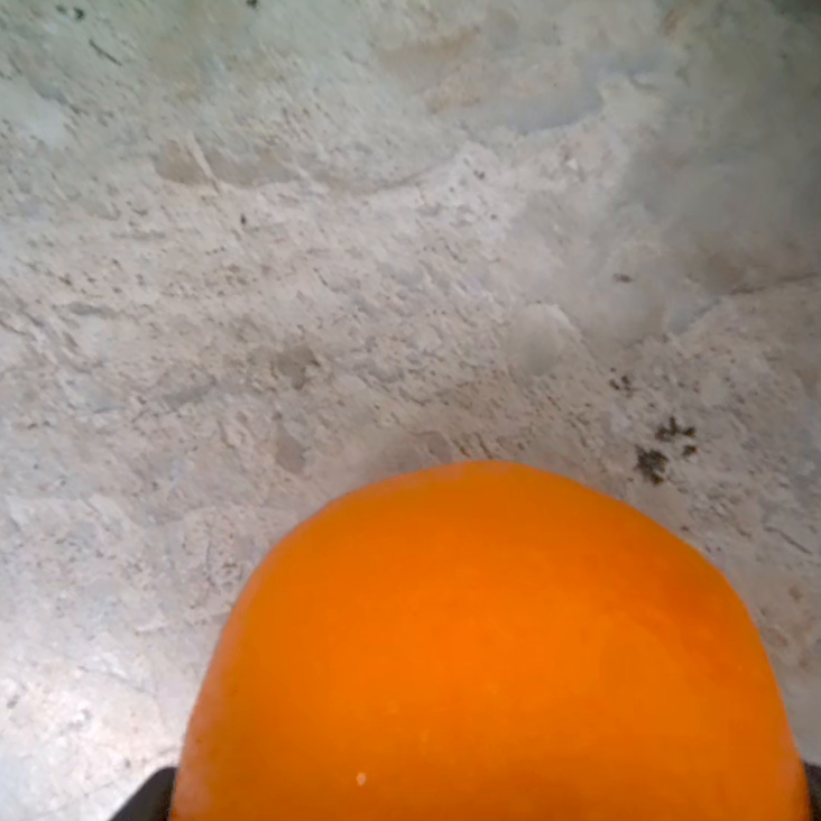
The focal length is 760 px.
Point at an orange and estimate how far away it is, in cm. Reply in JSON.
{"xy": [489, 757], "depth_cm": 6.7}
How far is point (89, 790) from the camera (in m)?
0.123
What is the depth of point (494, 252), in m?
0.128
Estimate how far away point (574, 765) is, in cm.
6.8
